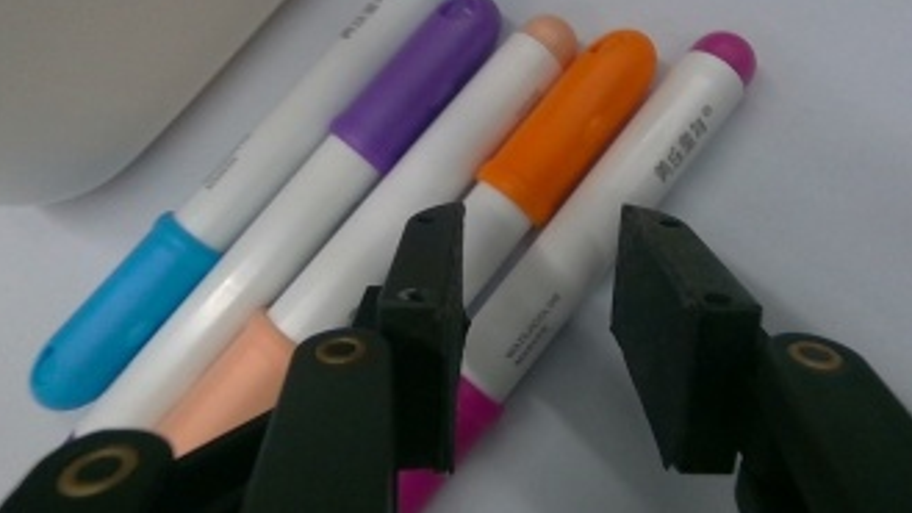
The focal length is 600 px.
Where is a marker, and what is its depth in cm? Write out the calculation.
Position in the image: (92, 348)
Edge pixels: (226, 158), (270, 197)
Size in pixels = sqrt((270 - 226)**2 + (197 - 158)**2) = 59 px
Physical size ~ 1.3 cm
Distance = focal length * physical size / size in pixels = 600 * 1.3 / 59 = 13.2 cm
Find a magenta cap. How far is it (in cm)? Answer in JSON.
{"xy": [724, 45], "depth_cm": 12.6}
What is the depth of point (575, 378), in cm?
12.3
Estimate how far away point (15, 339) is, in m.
0.146
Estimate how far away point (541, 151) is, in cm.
12.4
